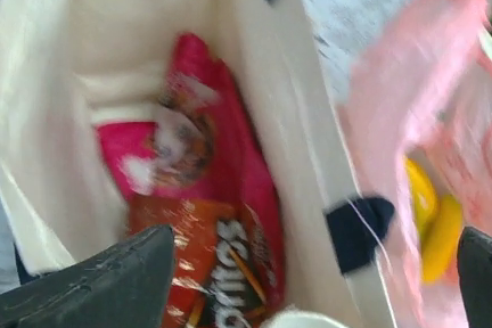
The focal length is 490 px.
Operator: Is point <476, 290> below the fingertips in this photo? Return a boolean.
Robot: True.
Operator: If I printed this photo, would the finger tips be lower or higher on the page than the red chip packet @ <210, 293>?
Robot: In the photo, the finger tips appear higher than the red chip packet @ <210, 293>.
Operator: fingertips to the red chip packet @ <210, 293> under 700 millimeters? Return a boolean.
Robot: True
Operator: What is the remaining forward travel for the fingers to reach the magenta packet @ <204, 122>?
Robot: The magenta packet @ <204, 122> is 25.6 centimeters ahead.
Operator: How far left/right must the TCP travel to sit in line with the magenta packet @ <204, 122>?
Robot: It's 10.8 centimeters to the left.
